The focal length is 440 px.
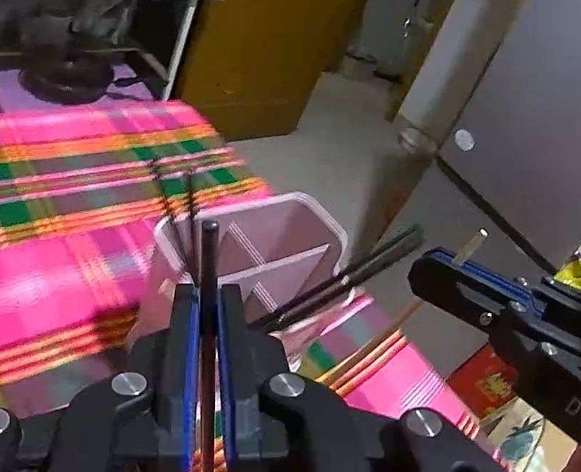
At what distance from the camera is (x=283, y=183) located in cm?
197.7

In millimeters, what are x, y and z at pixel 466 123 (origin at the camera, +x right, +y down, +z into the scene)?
(498, -292, 1135)

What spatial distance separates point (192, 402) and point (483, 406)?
1568 millimetres

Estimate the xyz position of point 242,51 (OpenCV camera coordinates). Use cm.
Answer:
(-17.7, -73.8, 165.9)

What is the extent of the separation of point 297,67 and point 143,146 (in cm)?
157.2

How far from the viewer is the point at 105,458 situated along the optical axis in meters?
0.061

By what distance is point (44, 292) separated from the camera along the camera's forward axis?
355mm

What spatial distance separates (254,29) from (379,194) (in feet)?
3.527

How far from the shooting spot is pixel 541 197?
102.7 centimetres

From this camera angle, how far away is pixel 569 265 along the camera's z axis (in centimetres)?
121.2

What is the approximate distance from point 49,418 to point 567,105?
1.179m

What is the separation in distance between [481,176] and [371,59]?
2863 millimetres

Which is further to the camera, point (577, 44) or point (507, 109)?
point (507, 109)

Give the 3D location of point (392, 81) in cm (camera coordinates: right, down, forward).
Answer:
(99.2, -140.5, 389.9)

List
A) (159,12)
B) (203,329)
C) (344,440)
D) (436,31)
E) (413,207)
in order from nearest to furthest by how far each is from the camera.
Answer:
(344,440) < (203,329) < (413,207) < (159,12) < (436,31)

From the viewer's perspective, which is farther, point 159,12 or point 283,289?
point 159,12

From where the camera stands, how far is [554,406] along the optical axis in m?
0.116

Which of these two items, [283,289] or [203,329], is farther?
[283,289]

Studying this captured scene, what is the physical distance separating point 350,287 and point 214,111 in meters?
1.636

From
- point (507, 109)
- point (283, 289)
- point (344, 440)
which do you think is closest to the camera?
point (344, 440)

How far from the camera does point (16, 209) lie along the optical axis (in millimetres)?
401

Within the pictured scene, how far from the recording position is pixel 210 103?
5.740 ft

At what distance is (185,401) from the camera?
79mm
